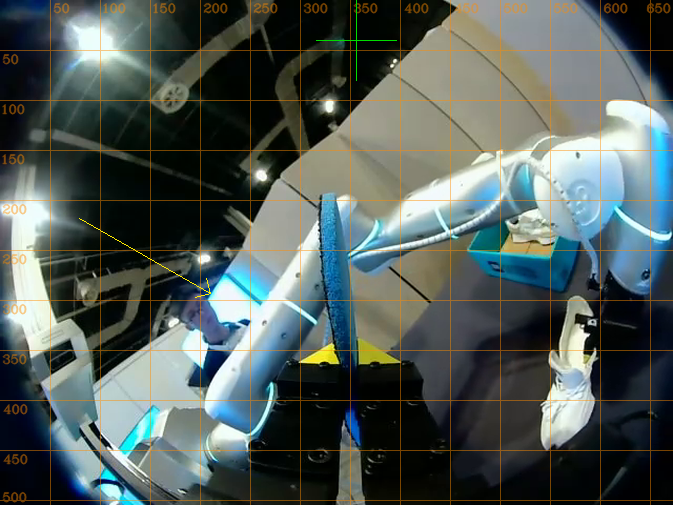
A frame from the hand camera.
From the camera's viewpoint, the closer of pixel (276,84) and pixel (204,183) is pixel (276,84).
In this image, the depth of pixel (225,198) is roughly 5.05 m.
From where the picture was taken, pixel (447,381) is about 0.57 m away.
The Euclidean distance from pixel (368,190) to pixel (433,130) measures 0.85 m.
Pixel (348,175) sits 1.73 m from the camera.
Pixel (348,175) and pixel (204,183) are 4.25 m apart.
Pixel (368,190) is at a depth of 1.75 m.
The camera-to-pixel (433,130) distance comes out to 1.66 m.
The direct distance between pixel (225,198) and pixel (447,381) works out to 6.10 m.
